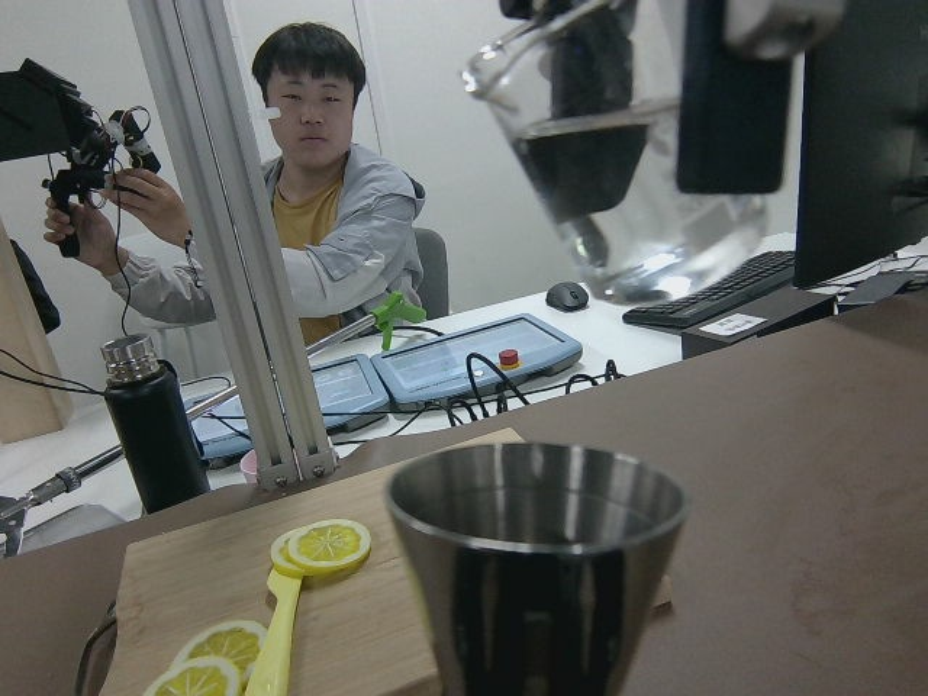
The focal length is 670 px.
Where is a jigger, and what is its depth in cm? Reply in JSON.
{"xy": [516, 593], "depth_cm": 16.4}
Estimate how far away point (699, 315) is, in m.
1.08
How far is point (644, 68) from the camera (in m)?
0.24
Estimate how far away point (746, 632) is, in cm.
37.3
